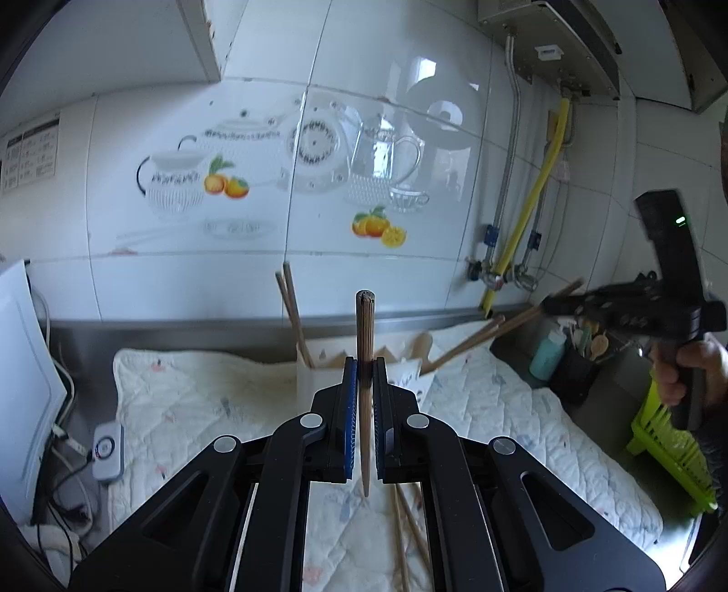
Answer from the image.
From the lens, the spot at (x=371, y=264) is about 0.466 meters away.
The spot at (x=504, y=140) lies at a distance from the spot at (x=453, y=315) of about 0.388 meters.
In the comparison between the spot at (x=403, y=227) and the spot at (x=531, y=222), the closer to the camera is the spot at (x=403, y=227).
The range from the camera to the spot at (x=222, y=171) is 0.313 meters.
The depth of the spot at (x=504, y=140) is 0.462 meters.
